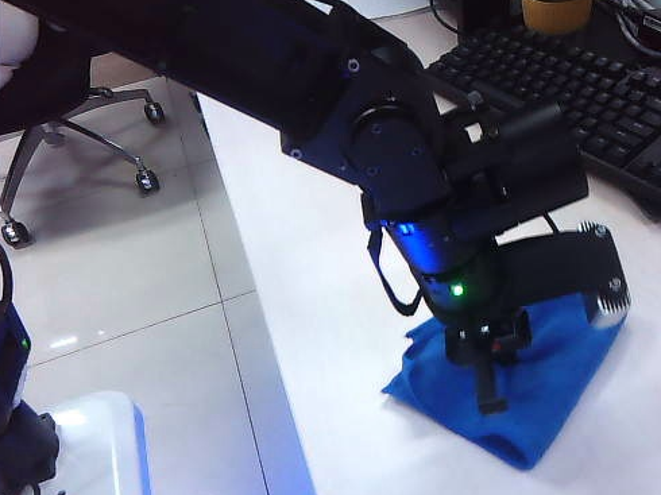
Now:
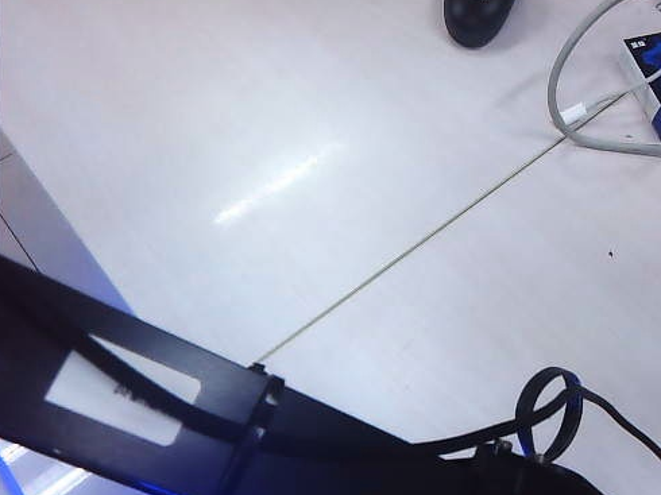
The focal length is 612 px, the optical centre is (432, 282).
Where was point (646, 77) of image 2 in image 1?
out of view
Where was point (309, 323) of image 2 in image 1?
out of view
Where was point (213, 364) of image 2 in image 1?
moved
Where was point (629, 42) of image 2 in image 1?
out of view
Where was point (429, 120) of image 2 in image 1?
[660, 386]
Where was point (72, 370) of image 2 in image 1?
out of view
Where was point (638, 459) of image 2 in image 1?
out of view
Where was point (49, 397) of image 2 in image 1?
out of view
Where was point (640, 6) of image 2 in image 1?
out of view
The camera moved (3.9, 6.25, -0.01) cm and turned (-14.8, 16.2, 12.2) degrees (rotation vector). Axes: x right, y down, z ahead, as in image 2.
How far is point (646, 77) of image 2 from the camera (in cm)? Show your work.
Same point in image 1: out of view, so can't triangulate
Estimated depth ≈ 51.3 cm
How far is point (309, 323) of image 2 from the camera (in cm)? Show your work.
Same point in image 1: out of view, so can't triangulate
Estimated depth ≈ 43.0 cm
